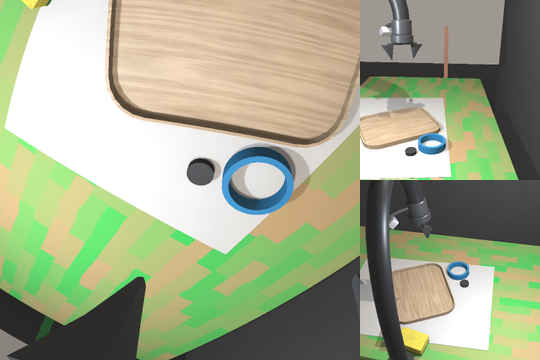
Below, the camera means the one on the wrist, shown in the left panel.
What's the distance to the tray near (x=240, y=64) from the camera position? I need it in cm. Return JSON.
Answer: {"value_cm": 32.2}
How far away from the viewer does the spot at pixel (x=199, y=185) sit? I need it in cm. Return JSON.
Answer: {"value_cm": 42.9}
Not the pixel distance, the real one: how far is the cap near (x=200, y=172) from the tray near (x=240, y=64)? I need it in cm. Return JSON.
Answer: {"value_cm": 14.7}
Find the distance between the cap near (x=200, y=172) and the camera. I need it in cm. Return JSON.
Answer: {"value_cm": 40.2}
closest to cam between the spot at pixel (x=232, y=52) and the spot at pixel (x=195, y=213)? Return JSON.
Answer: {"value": "spot at pixel (x=232, y=52)"}
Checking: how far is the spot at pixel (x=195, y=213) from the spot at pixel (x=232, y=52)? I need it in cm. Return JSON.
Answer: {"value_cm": 24.0}
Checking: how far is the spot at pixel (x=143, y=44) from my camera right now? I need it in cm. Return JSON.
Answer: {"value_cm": 32.7}
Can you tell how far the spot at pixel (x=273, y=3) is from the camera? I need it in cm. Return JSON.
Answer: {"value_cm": 27.6}
